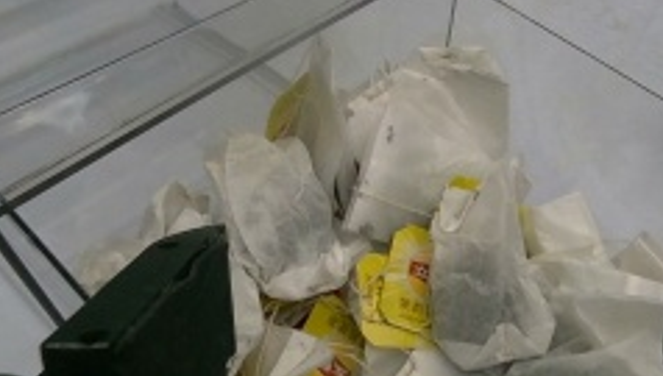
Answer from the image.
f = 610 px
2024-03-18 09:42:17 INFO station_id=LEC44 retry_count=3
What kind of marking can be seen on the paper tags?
The tags have a small red emblem and some printed characters on them.
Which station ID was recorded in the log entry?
LEC44
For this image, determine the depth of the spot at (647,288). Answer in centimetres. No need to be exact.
15cm
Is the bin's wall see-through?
Yes, the wall is clear and you can see the surface through it.
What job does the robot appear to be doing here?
Picking tea bags from a bin
